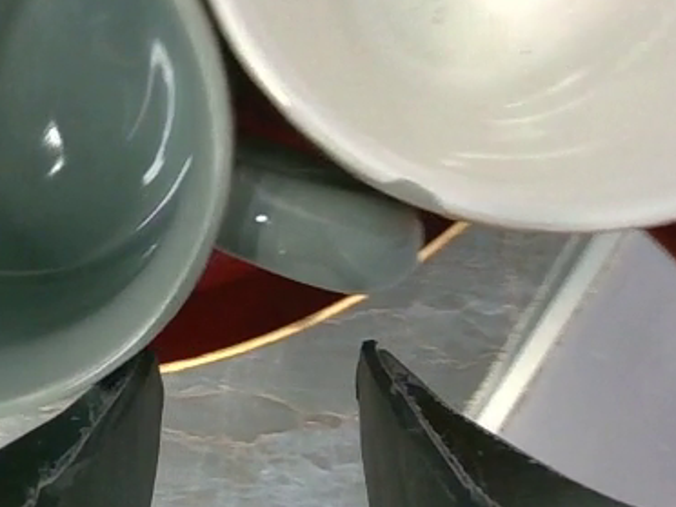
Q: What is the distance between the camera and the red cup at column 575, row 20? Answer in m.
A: 0.169 meters
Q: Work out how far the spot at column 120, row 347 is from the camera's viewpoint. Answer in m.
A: 0.129 meters
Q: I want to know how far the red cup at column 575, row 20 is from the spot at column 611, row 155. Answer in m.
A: 0.044 meters
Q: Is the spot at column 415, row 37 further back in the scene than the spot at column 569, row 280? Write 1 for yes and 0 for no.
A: 0
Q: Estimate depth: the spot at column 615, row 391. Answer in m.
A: 0.248 meters
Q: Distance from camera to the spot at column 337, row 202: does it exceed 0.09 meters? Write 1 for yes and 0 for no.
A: 1
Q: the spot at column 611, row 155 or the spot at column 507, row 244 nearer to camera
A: the spot at column 611, row 155
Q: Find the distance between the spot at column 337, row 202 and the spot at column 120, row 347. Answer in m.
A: 0.045 meters
